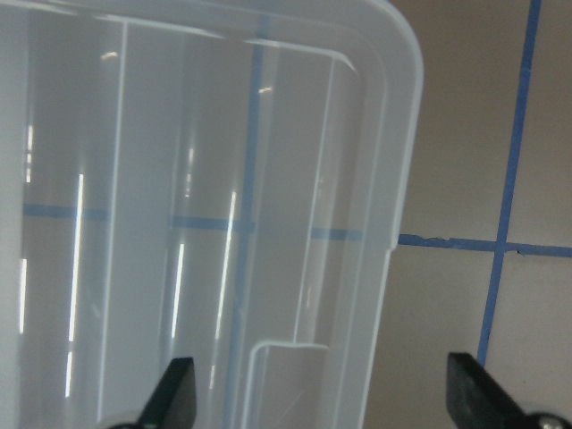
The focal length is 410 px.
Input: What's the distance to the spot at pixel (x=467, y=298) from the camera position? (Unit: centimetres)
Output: Roughly 39.6 cm.
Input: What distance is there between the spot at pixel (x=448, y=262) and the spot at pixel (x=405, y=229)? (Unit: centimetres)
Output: Straight line: 5.4 cm.
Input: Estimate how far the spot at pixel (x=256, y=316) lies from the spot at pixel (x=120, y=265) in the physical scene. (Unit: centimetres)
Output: 12.9 cm
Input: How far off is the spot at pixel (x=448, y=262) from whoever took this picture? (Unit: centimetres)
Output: The spot at pixel (x=448, y=262) sits about 38.9 cm away.
